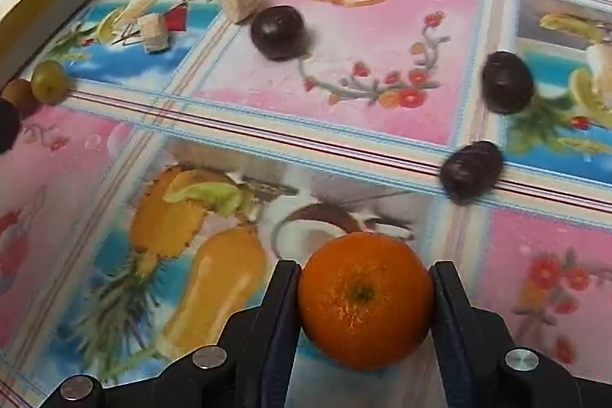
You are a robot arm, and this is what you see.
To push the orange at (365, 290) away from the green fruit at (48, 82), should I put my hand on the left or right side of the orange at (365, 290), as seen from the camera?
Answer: Left
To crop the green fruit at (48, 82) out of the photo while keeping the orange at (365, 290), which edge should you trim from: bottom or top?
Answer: Top
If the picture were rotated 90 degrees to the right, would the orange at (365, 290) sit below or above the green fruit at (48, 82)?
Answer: Below
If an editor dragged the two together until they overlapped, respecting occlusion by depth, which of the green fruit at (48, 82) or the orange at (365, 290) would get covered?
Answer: The green fruit
